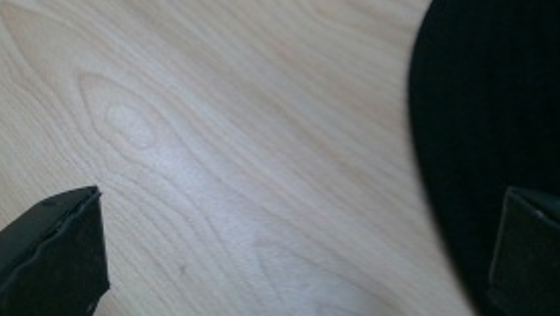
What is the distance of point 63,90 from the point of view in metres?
0.173

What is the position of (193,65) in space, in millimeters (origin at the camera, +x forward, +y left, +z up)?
(181, 36, 38)

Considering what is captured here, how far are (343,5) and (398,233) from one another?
4.21 inches

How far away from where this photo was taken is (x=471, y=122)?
16.6 cm

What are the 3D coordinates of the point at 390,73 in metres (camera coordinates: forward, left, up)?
(0.185, -0.045, 0.035)

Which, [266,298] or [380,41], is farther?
[380,41]

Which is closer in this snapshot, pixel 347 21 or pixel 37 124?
pixel 37 124

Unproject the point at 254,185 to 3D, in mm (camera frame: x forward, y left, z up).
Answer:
(159, 9, -10)

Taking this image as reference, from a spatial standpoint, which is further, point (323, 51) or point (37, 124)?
point (323, 51)

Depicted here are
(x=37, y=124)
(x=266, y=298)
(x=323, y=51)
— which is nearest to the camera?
(x=266, y=298)

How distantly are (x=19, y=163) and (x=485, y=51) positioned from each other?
18.4cm

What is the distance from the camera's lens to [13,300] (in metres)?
0.059

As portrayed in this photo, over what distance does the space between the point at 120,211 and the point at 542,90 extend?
0.525ft

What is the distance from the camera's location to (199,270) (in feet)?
0.473

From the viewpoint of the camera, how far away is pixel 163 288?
141mm

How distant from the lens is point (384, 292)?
0.473 feet

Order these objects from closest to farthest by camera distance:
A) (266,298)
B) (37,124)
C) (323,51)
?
1. (266,298)
2. (37,124)
3. (323,51)

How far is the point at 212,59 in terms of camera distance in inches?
7.22

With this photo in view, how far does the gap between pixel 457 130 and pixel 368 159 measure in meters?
0.034

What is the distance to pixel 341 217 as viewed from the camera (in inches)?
6.11

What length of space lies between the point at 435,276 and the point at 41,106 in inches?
6.23

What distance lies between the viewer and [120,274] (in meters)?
0.142

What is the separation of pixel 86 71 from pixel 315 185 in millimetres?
103
